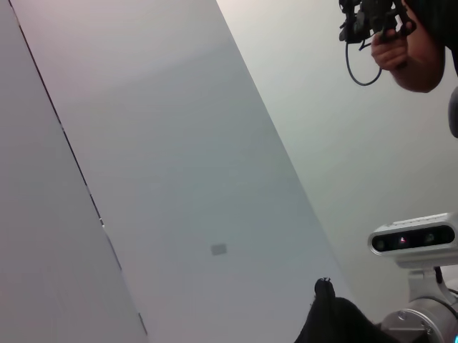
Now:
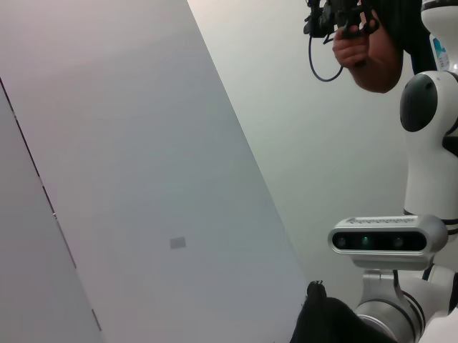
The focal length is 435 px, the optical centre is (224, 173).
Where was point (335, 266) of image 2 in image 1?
[377, 272]
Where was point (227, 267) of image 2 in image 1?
[267, 273]
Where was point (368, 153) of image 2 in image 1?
[410, 156]
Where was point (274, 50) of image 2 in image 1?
[310, 55]
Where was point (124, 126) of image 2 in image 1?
[165, 136]
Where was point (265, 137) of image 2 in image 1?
[302, 142]
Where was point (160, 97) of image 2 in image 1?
[199, 108]
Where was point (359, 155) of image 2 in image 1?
[400, 158]
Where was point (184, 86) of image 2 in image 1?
[221, 96]
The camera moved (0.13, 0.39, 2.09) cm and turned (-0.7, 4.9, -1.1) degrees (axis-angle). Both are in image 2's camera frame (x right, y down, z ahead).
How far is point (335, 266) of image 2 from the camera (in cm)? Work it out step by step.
Match in image 1: (377, 272)
Lens distortion: small
Without the rotation = (377, 272) rotated by (0.7, -4.9, 1.1) degrees = (334, 266)
Shift in x = 334 - 335 = -1 px, too small to triangulate
Depth: about 180.5 cm
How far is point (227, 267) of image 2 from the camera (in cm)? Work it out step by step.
Match in image 1: (267, 273)
Lens distortion: small
Without the rotation = (267, 273) rotated by (0.7, -4.9, 1.1) degrees = (228, 267)
Shift in x = 228 - 227 = 1 px, too small to triangulate
Depth: about 87.9 cm
